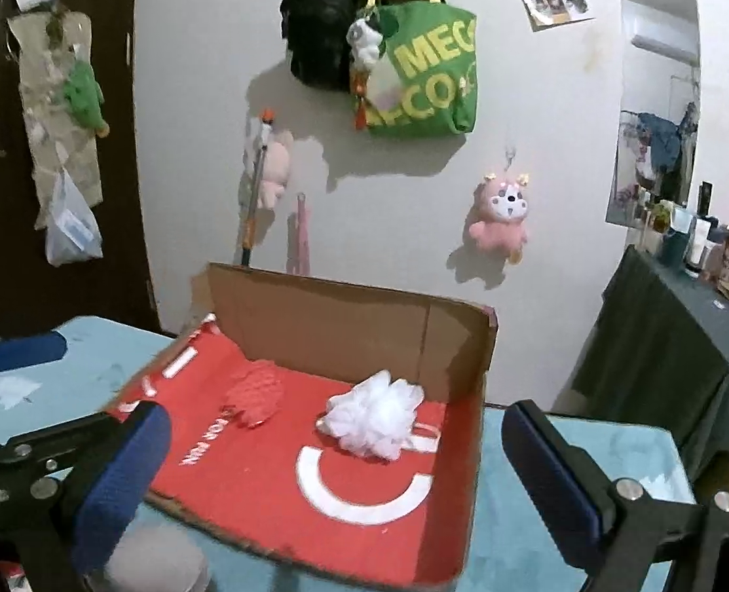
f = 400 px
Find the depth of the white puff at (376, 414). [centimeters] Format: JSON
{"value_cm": 37.3}

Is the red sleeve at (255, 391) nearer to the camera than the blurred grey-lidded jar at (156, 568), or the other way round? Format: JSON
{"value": "blurred grey-lidded jar"}

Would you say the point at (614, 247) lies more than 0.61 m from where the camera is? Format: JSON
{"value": true}

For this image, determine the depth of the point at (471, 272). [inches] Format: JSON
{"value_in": 49.0}

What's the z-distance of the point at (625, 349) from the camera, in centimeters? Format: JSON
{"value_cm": 95.2}

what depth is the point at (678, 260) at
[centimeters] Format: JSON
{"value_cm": 85.8}

